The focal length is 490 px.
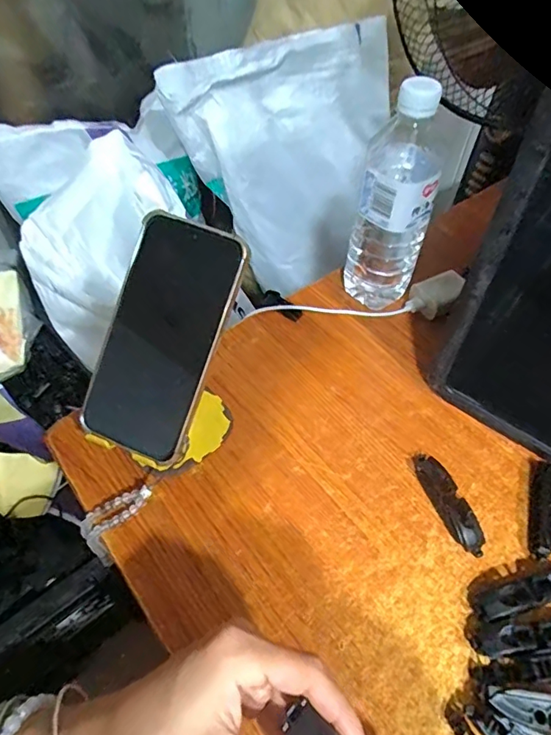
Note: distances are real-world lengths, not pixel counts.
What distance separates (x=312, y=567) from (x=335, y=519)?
0.04 meters

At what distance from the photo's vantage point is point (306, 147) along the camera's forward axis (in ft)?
2.84

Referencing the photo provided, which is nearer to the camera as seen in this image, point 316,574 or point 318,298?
point 316,574

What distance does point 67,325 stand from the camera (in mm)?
578

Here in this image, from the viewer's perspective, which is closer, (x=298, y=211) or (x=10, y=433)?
(x=10, y=433)

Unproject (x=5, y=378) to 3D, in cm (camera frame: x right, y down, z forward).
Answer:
(-48.0, 2.0, 86.4)

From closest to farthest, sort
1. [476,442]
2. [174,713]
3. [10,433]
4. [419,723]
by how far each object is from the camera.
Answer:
[174,713], [419,723], [476,442], [10,433]

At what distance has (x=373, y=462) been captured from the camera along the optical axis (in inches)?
16.10

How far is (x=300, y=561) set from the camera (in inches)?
14.00

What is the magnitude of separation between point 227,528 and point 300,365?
0.564 ft

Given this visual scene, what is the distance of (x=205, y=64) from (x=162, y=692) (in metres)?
0.87

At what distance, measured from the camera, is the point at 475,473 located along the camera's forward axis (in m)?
0.40

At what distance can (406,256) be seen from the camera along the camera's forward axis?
480 millimetres

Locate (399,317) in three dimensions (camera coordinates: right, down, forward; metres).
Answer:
(0.130, -0.053, 0.511)

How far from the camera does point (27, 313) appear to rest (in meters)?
0.89

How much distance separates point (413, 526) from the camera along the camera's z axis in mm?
375

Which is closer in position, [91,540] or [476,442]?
[91,540]

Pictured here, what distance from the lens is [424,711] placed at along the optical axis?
301mm

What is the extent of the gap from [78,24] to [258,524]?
1.91 m

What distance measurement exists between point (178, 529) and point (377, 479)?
0.16 meters

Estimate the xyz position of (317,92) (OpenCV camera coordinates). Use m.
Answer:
(0.072, -0.471, 0.832)

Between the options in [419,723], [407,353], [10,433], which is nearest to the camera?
[419,723]

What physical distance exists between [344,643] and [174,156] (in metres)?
0.89
